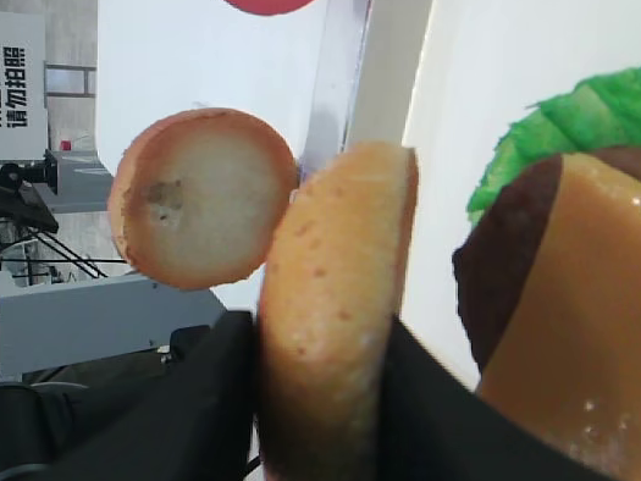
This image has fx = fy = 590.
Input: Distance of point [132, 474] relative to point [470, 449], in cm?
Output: 3.8 centimetres
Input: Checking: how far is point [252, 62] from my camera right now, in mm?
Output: 363 millimetres
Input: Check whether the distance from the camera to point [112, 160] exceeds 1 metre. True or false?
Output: false
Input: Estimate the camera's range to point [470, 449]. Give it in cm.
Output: 7.1 centimetres
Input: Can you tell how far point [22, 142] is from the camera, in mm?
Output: 2527 millimetres
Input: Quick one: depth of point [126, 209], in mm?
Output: 269 millimetres
